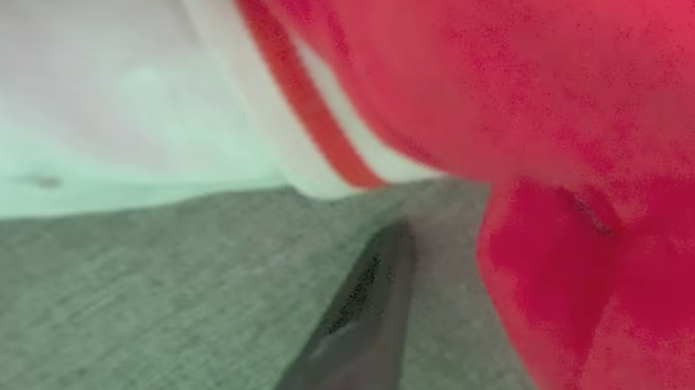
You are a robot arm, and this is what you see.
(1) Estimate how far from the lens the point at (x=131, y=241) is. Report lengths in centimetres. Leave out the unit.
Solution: 10.0
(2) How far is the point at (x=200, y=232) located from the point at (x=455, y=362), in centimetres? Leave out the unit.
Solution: 4.3
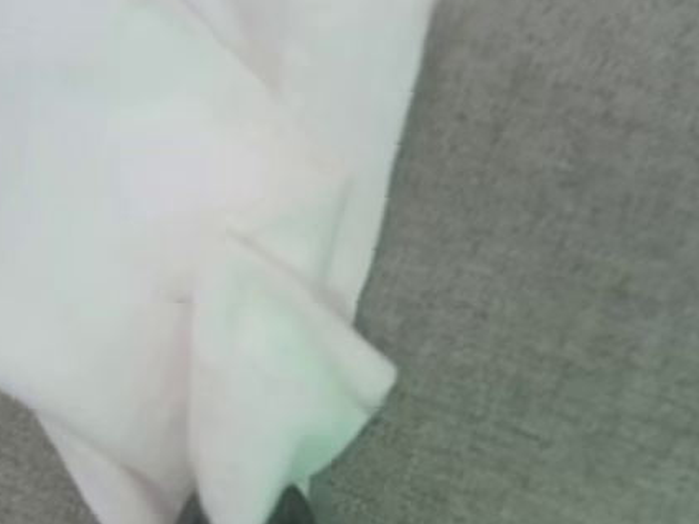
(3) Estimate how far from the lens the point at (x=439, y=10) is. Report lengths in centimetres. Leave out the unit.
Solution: 11.2
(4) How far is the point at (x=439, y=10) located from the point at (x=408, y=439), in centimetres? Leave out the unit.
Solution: 5.5
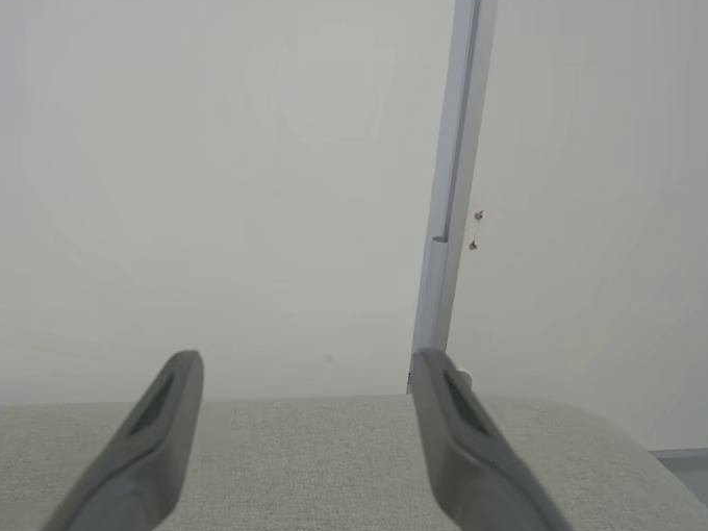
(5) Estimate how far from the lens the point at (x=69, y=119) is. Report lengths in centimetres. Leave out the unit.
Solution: 46.5
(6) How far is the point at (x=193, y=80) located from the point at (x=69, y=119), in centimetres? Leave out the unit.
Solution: 12.3
